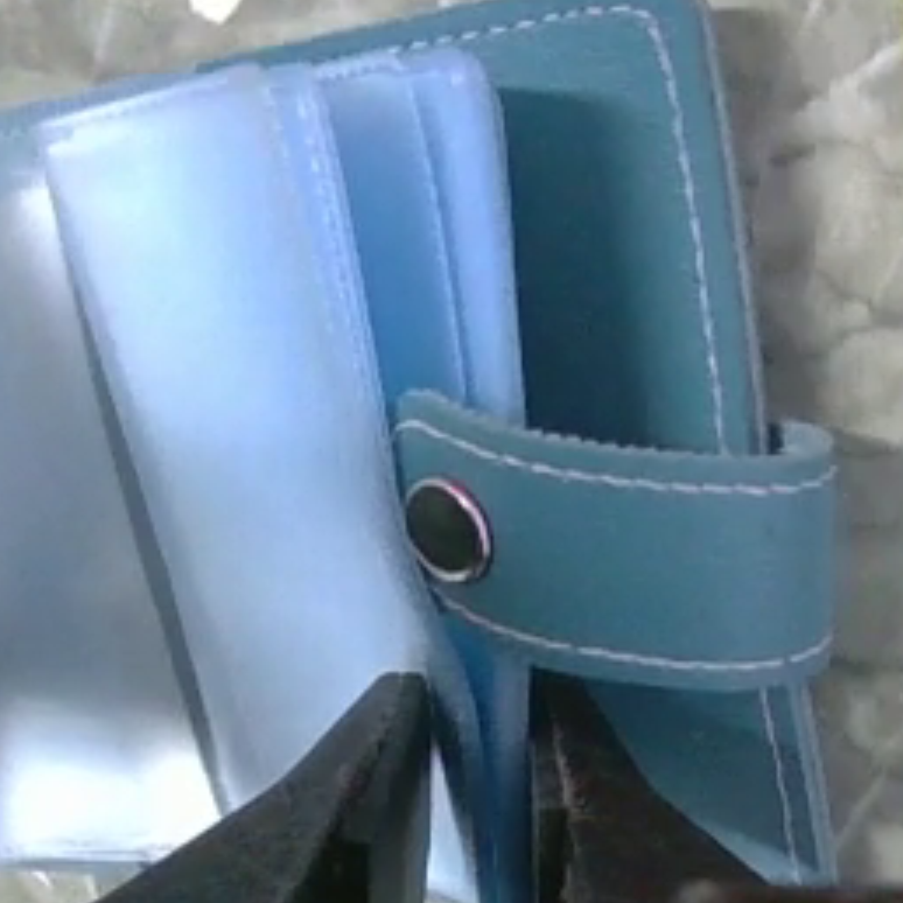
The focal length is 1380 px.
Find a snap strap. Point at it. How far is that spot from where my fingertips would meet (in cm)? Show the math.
Where the fingertips would meet: pixel (505, 695), depth ~ 14.9 cm
Snap strap: pixel (621, 565), depth ~ 11.9 cm
Forward = object depth - fingertip depth = 11.9 - 14.9 = -3.0 cm
Right of the fingertips ~ 1.1 cm
Down from the fingertips ~ -1.5 cm
Total distance = sqrt(forward**2 + right**2 + down**2) = sqrt((-3.0)**2 + 1.1**2 + (-1.5)**2) = 3.5 cm
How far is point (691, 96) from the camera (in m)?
0.120
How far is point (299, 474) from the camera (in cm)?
14.2
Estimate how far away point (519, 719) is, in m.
0.139
